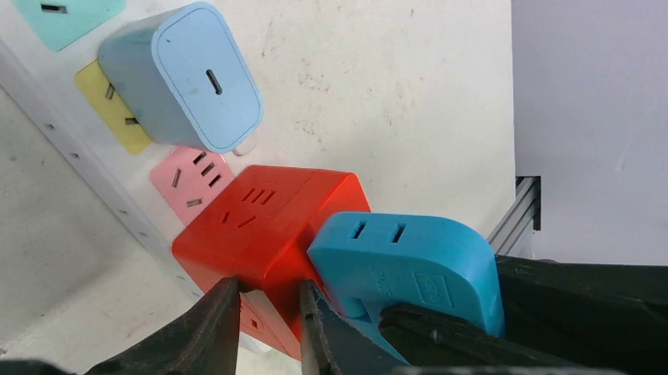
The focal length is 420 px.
If this photo were flipped left to right, which half would the plug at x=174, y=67 appear in, left or right?
A) right
B) left
-> A
To push the plug off the nearer of the photo's left and right edges, which side of it do I poke, right or left?
A) left
B) right
-> B
